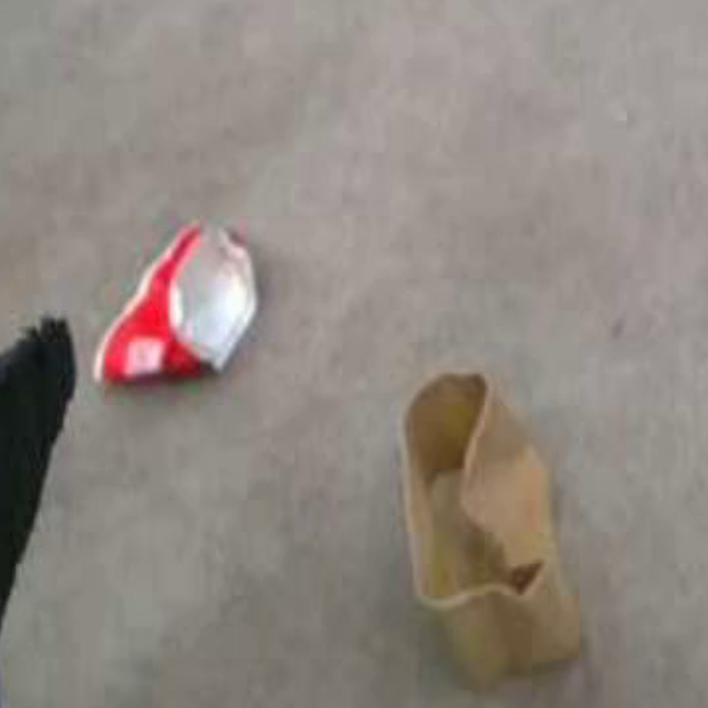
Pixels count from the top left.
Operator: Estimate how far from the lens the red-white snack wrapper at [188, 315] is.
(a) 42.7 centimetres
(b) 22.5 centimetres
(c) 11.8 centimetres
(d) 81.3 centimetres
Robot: d
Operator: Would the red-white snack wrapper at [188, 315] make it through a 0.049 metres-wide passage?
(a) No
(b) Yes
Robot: a
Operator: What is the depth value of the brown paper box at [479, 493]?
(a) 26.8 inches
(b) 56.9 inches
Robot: a
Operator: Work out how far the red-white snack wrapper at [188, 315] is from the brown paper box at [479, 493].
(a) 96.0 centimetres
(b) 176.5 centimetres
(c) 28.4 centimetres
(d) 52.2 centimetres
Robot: c
